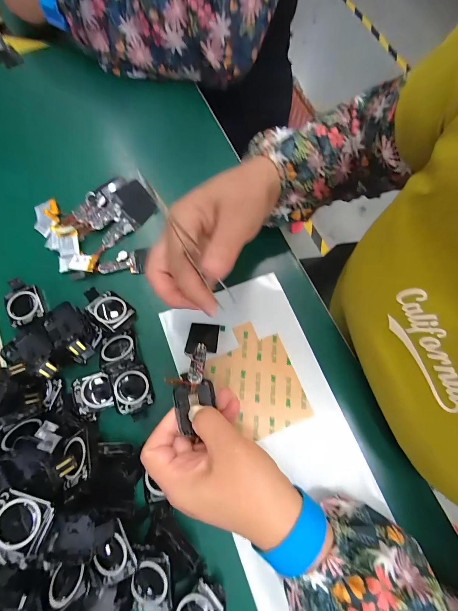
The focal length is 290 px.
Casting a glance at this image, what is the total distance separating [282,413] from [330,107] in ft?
9.272

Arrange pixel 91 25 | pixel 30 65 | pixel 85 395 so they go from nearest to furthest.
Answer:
pixel 85 395 → pixel 91 25 → pixel 30 65

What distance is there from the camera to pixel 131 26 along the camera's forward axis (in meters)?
0.342

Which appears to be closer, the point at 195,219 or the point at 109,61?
the point at 195,219

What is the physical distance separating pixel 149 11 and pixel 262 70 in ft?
0.885

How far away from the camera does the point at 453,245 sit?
0.593 ft

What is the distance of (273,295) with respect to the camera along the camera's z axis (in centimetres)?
28.9

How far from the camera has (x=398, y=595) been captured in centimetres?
16.3

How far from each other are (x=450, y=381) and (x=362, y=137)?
226mm

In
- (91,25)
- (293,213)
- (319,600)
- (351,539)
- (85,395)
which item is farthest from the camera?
(91,25)

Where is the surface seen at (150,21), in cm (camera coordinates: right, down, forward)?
(-9.2, -33.1, 33.4)

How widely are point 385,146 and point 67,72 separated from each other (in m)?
0.425

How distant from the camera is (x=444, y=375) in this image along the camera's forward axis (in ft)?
0.615

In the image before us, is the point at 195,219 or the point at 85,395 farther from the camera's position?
the point at 85,395

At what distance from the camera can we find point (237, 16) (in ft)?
1.049

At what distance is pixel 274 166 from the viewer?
0.238 m

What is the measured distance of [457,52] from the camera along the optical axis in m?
0.201

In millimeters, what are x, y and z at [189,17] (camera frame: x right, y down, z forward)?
(-43, -319, 318)

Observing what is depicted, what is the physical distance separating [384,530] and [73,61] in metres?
0.609

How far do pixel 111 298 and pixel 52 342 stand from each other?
2.50 inches

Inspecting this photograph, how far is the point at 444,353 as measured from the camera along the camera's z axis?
0.615 feet

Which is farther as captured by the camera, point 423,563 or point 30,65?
point 30,65

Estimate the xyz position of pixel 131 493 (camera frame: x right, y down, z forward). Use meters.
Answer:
(-0.082, 0.157, 0.240)
